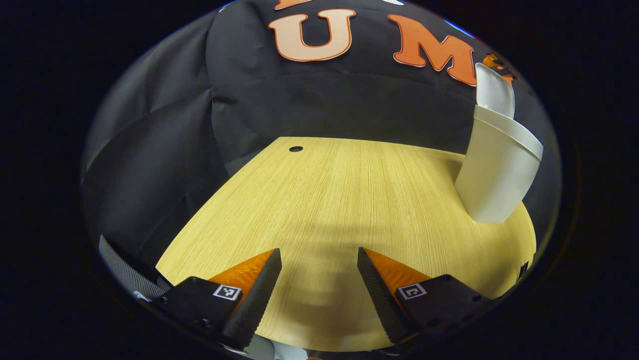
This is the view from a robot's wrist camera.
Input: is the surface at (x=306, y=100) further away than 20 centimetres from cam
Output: Yes.
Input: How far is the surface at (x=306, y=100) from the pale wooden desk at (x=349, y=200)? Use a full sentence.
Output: As the crow flies, the surface at (x=306, y=100) to the pale wooden desk at (x=349, y=200) is 44.8 centimetres.
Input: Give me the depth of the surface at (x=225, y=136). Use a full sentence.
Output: The picture puts the surface at (x=225, y=136) at a depth of 53.9 centimetres.
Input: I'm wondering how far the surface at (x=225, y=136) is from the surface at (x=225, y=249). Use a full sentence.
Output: Between the surface at (x=225, y=249) and the surface at (x=225, y=136), the distance is 50.9 centimetres.
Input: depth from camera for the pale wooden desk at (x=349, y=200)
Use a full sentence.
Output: The pale wooden desk at (x=349, y=200) appears at a camera distance of 34.2 centimetres.
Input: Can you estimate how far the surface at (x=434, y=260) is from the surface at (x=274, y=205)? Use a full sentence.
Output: Measured in 3D, the distance from the surface at (x=274, y=205) to the surface at (x=434, y=260) is 34.4 centimetres.
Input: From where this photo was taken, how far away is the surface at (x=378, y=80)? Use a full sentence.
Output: The depth of the surface at (x=378, y=80) is 40.8 centimetres.
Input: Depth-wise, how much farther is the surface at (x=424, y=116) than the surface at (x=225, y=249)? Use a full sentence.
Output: The camera's distance to the surface at (x=424, y=116) is greater than its distance to the surface at (x=225, y=249) by 21.6 centimetres.
